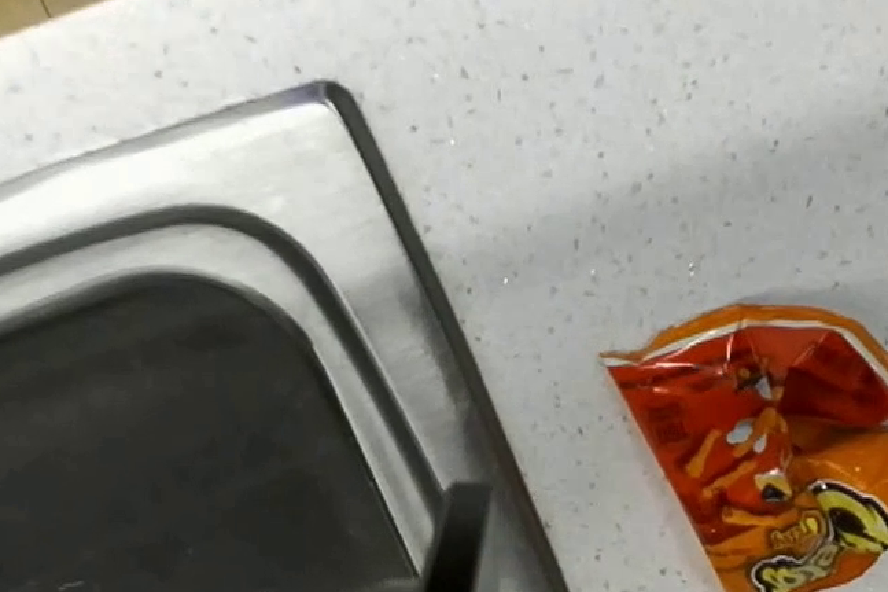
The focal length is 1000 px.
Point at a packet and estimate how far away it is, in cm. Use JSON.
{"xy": [765, 390], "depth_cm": 33.6}
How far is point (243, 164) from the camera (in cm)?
32.2
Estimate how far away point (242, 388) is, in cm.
47.4
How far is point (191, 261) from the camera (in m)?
0.34
